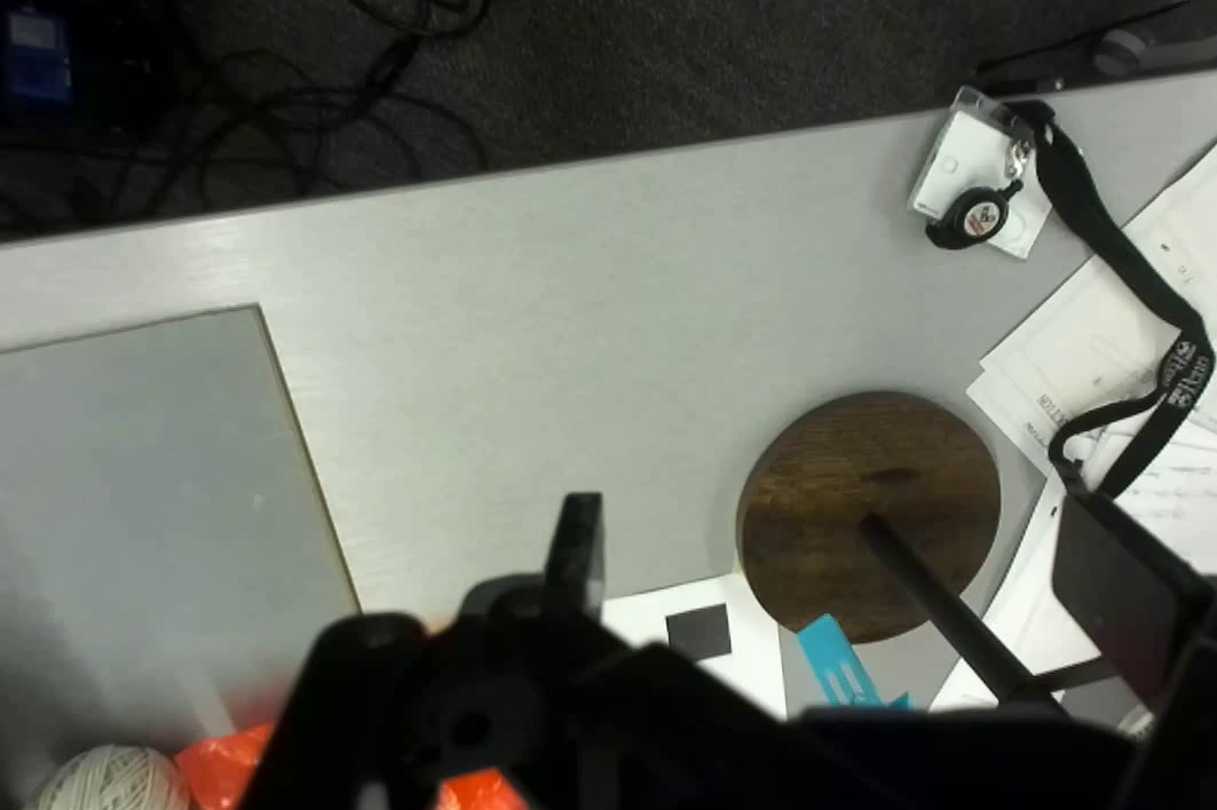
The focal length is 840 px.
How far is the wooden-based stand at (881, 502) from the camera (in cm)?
50.8
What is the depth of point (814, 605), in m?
0.528
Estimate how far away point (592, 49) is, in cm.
126.8
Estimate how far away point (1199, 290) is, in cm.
50.5
